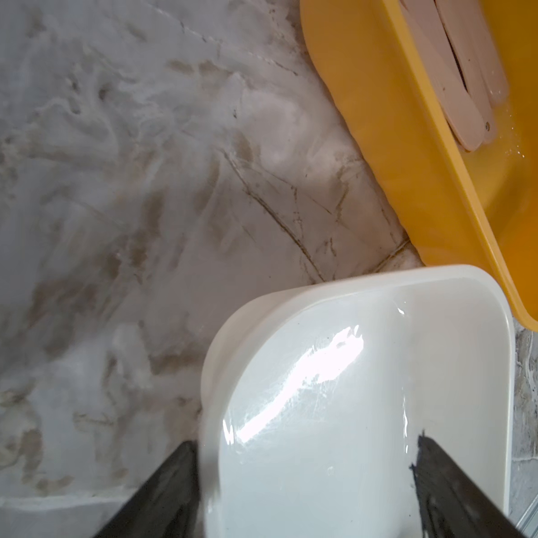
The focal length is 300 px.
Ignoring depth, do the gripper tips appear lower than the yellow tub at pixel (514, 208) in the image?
Yes.

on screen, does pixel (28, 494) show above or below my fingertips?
Below.

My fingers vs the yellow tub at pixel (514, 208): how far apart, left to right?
172 millimeters to the right.

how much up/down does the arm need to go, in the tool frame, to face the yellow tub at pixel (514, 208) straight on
25 millimeters up.

